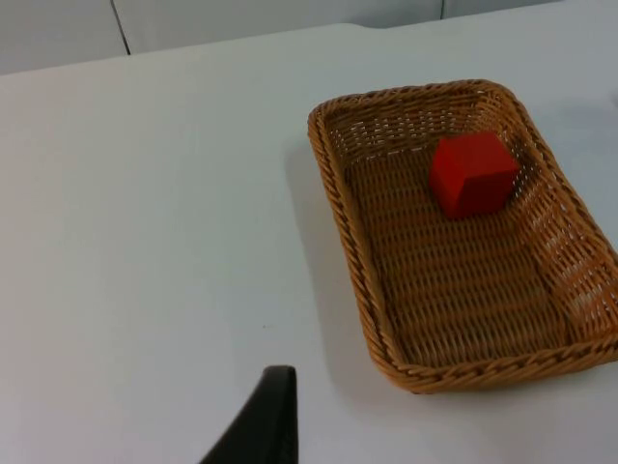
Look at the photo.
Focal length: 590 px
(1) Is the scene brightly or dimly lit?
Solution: The scene is brightly and fairly evenly lit, with only soft shadows.
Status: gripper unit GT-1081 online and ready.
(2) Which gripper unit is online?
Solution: GT-1081
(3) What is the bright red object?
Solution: It is a plain red cube-shaped block.
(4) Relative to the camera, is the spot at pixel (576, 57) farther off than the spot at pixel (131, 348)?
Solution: yes
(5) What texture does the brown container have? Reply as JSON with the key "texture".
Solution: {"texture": "woven"}
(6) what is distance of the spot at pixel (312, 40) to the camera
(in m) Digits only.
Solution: 0.729
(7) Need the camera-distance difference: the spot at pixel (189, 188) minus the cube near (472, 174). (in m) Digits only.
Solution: 0.101
